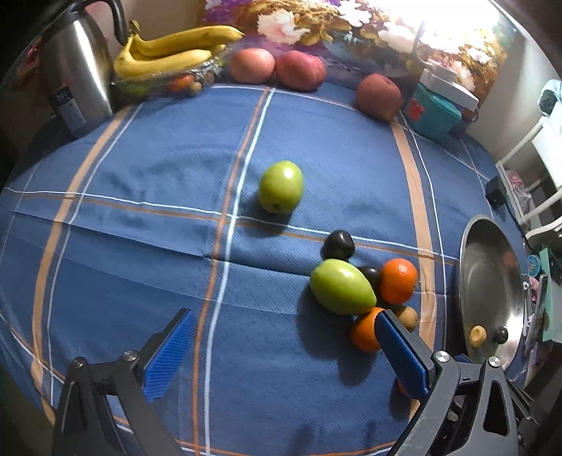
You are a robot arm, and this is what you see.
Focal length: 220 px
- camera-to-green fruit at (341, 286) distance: 14.5 cm
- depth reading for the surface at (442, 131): 27.3 cm
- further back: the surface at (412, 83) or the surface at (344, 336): The surface at (412, 83)
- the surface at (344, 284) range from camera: 14.5 cm
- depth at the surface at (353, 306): 14.5 cm
